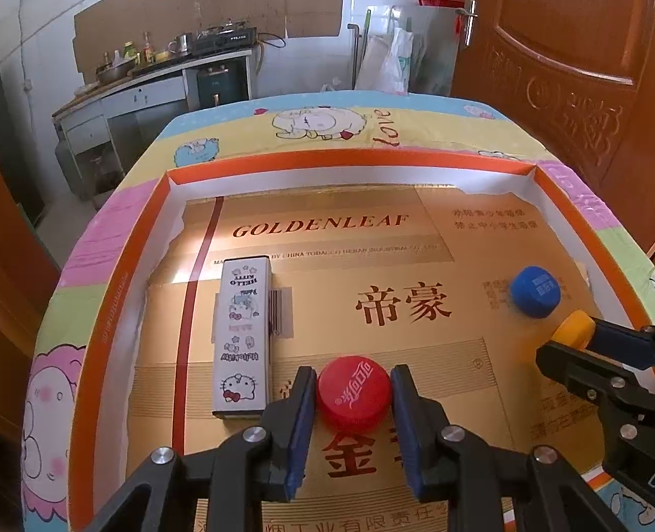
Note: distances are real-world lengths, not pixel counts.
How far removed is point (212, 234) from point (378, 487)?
0.17m

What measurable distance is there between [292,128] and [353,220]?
0.18 meters

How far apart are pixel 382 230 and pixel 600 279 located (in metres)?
0.16

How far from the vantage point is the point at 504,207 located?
0.21m

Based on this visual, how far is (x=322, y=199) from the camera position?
21.7 centimetres

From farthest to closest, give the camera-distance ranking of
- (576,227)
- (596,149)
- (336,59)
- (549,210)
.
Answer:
(336,59) → (596,149) → (549,210) → (576,227)

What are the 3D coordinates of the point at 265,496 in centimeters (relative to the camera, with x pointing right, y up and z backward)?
(-1.8, -6.0, -6.4)

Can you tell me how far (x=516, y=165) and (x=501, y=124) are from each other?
0.772 feet

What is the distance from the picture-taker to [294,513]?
90mm

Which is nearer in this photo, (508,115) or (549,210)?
(549,210)

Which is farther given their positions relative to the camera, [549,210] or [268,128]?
[268,128]

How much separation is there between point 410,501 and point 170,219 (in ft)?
0.72

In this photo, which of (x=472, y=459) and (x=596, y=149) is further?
(x=596, y=149)

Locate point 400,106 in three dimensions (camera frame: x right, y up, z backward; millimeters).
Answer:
(98, 229, -389)

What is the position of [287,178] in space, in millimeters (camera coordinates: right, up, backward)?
(-29, 64, -218)

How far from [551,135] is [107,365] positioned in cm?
82.8

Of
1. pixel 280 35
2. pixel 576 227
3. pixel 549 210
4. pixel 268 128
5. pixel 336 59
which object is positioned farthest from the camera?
pixel 336 59

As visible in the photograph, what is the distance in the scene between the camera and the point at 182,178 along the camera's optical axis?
20.6 centimetres

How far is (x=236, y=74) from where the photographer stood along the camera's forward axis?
134.0 centimetres

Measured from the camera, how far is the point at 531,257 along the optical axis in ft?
0.58

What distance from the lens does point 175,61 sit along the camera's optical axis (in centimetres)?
116.9

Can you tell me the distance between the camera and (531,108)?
0.57m

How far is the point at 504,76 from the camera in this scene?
62.9 centimetres
